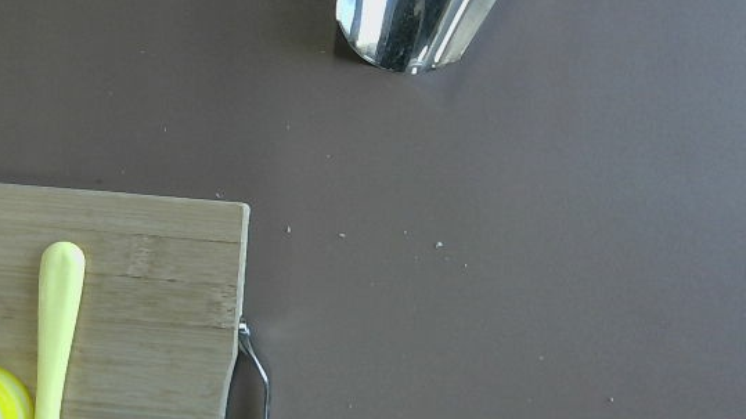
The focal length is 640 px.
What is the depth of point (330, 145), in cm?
34.8
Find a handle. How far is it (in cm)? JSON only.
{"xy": [61, 273], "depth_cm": 32.7}
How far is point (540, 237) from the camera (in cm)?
34.4
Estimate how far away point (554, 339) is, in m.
0.343
